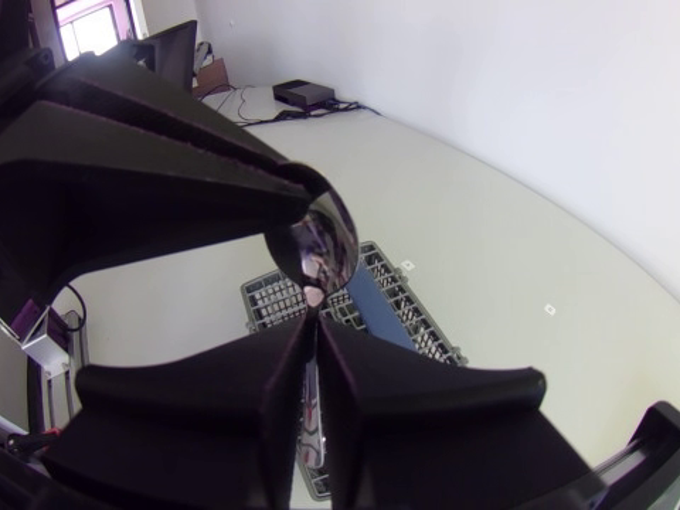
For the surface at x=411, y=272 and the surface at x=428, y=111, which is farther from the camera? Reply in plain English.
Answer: The surface at x=428, y=111 lies farther out.
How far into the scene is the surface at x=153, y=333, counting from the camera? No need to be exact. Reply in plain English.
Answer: The camera is 41 cm from the surface at x=153, y=333.
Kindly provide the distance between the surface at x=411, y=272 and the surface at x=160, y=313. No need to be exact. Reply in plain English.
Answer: The distance is about 38 cm.
